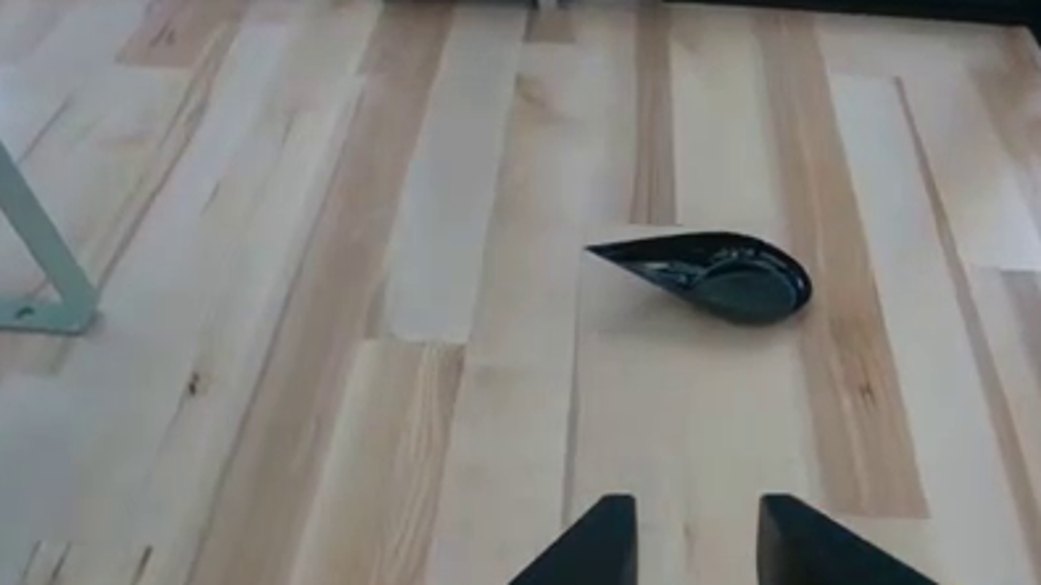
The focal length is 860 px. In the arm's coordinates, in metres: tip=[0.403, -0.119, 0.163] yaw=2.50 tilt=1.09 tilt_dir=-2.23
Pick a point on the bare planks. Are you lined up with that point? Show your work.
Bare planks: pixel (681, 396)
Spot straight below the gripper: below the picture
Offset right in the picture ≈ 0.016 m
Offset up in the picture ≈ 0.168 m
Picture right, in the arm's axes = (cos(yaw), sin(yaw)) = (cos(2.50), sin(2.50)) = (-0.801, 0.598)
Picture up, in the arm's axes = (-sin(yaw), cos(yaw)) = (-0.598, -0.801)
Move = offset right · picture right + offset up · picture up = 0.016 · (-0.801, 0.598) + 0.168 · (-0.598, -0.801) = (-0.113, -0.125) m
Goal = tip + move = (0.403, -0.119) + (-0.113, -0.125) = (0.290, -0.244) m
Distance to move = √((-0.113)² + (-0.125)²) = 0.169 m
Lined up (within 0.02 m)? 0.169 ≥ 0.02, so no
